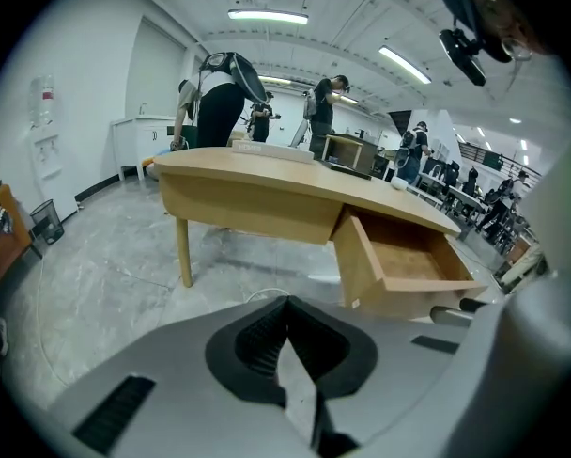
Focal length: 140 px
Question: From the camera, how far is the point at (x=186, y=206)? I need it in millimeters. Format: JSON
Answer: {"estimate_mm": 265}

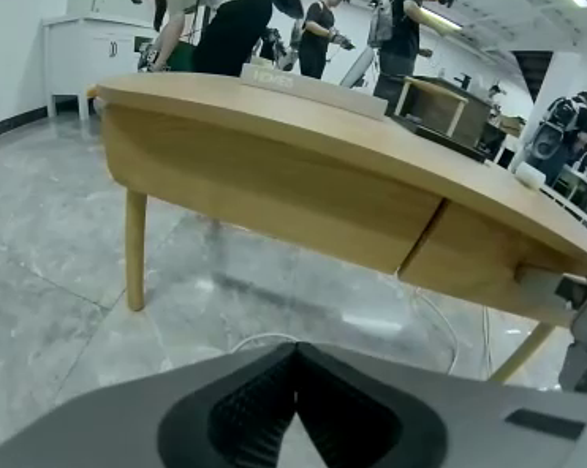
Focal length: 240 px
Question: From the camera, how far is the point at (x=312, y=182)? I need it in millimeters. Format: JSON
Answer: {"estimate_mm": 214}

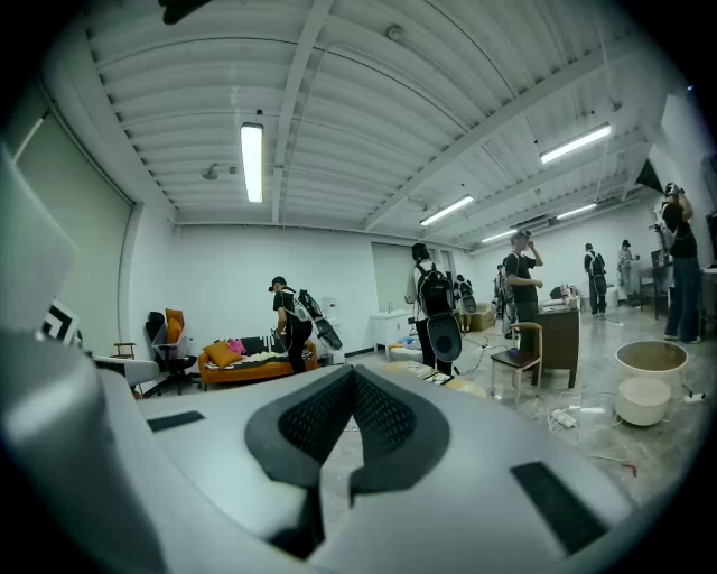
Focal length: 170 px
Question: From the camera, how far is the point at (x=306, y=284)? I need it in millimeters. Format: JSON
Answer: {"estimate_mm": 3064}

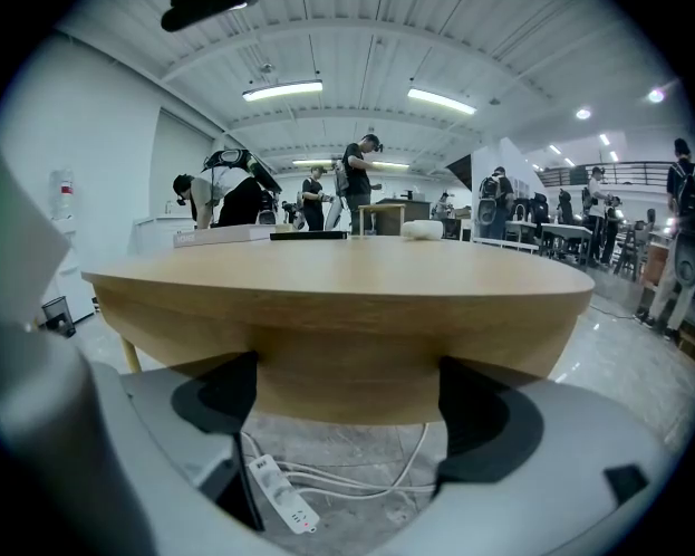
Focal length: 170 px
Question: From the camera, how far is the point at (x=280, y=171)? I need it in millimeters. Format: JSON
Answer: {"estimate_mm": 4740}

